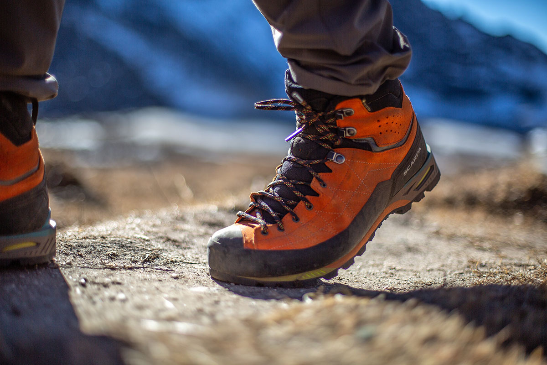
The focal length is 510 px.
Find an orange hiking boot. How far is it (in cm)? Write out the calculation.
Position in the image: (327, 187)
Opposite edges: (235, 281), (410, 102)
Apparent size = √((410 - 235)² + (281 - 102)²) = 250 px
Physical size ≈ 27.8 cm
Depth = focal length · physical size / apparent size = 510 · 27.8 / 250 = 56.7 cm
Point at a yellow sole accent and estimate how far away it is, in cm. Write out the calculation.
Position in the image: (294, 276)
Opposite edges: (240, 276), (333, 268)
Apparent size = √((333 - 240)² + (276 - 268)²) = 93 px
Physical size ≈ 9.8 cm
Depth = focal length · physical size / apparent size = 510 · 9.8 / 93 = 53.7 cm
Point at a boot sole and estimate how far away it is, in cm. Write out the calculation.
Position in the image: (348, 260)
Opposite edges: (222, 280), (438, 178)
Apparent size = √((438 - 222)² + (280 - 178)²) = 239 px
Physical size ≈ 28.2 cm
Depth = focal length · physical size / apparent size = 510 · 28.2 / 239 = 60.2 cm
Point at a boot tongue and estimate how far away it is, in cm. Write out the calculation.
Position in the image: (301, 151)
Opposite edges: (274, 222), (315, 90)
Apparent size = √((315 - 274)² + (222 - 90)²) = 138 px
Physical size ≈ 15.6 cm
Depth = focal length · physical size / apparent size = 510 · 15.6 / 138 = 57.7 cm
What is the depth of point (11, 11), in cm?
54.3
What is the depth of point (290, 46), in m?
0.555
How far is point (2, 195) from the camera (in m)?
0.528
